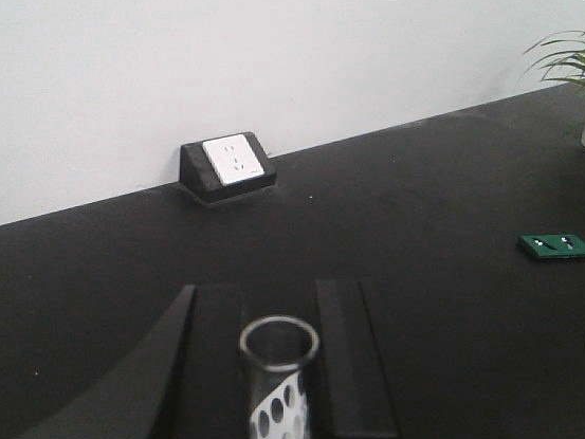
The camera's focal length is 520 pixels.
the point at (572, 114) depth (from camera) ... 1.46 m
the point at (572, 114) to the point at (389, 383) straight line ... 1.59 m
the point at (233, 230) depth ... 0.78 m
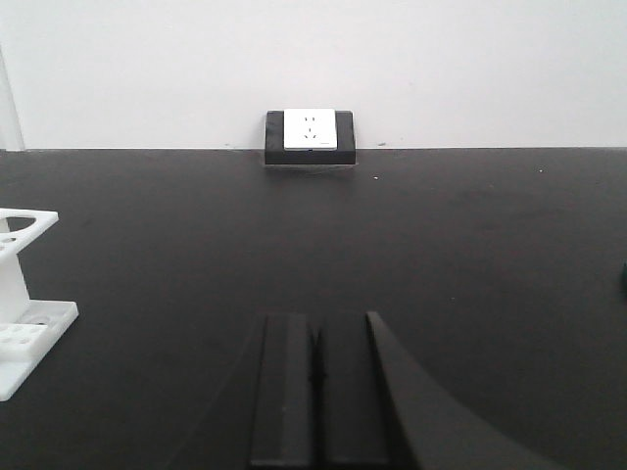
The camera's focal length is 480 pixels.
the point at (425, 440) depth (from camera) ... 0.07 m
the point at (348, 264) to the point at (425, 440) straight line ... 0.40 m
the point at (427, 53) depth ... 0.81 m
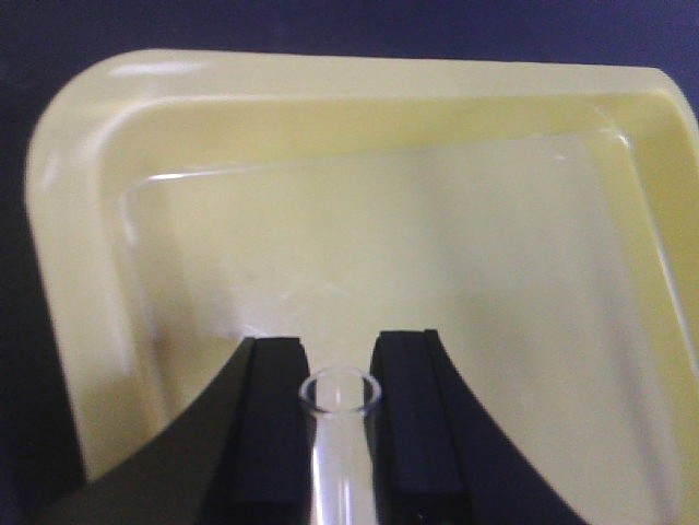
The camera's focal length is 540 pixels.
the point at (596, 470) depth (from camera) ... 0.26 m
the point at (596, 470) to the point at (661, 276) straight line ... 0.12 m
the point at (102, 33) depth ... 0.17 m
